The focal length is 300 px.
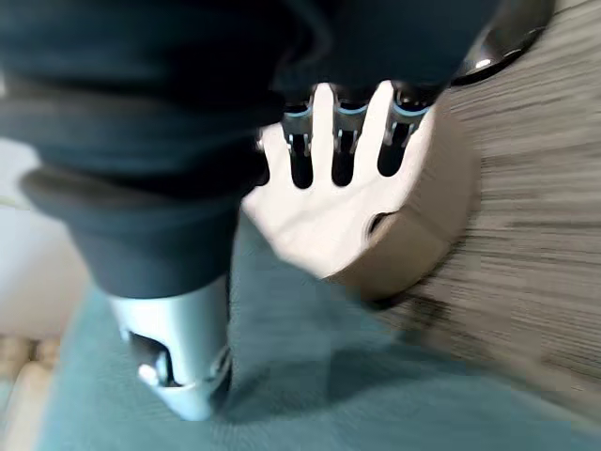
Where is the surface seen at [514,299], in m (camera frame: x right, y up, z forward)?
(0.391, -0.102, 0.509)

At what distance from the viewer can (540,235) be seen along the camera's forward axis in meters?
0.507

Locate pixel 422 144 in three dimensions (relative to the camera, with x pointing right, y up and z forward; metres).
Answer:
(0.189, 0.134, 0.414)

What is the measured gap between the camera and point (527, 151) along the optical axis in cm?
55.2

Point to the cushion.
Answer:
[376, 395]

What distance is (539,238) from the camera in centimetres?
50.7

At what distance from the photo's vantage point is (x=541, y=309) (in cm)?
48.1

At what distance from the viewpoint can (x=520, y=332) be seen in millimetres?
491

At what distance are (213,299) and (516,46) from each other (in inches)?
32.53

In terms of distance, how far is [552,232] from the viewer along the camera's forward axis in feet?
1.623

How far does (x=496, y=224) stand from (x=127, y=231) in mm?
660

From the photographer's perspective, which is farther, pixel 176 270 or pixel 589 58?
pixel 589 58

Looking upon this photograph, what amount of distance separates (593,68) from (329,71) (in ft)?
2.448

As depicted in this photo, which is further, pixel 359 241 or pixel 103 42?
pixel 359 241

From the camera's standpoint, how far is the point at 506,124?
1.941ft

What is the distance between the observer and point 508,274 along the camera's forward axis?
1.721 ft

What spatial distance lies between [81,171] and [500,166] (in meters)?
0.710

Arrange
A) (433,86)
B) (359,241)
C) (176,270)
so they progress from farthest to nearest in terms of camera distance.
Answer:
(359,241), (433,86), (176,270)
